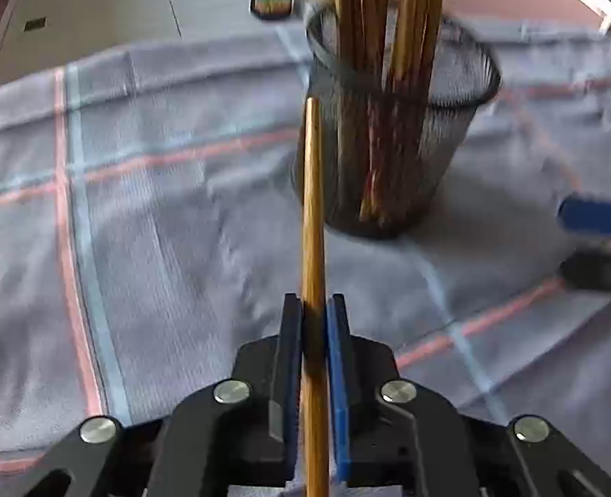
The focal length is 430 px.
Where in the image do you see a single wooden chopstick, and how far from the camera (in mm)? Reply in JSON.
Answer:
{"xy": [313, 237], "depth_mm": 132}

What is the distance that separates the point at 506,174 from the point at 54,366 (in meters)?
0.29

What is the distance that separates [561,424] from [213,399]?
19.6 cm

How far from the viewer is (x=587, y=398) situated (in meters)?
0.20

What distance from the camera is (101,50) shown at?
138.7 cm

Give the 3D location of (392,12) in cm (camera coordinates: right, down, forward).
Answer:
(4.4, -11.8, 19.2)

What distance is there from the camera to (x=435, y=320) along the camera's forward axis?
0.695 ft

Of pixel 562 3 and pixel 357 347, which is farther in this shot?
pixel 562 3

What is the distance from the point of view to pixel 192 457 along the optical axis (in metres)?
0.07

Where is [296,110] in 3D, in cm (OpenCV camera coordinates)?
(-0.6, -9.1, 27.5)

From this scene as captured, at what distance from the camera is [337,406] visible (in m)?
0.08

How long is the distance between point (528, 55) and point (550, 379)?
32.4 cm

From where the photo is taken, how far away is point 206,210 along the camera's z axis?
8.91 inches

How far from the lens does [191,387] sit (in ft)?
0.59

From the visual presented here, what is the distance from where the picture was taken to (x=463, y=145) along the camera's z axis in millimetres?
280

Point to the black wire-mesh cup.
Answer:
[396, 138]

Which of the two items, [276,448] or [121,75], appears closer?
[276,448]

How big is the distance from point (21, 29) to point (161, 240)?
6.340ft

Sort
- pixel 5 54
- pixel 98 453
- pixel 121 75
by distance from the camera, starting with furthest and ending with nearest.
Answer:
1. pixel 5 54
2. pixel 121 75
3. pixel 98 453
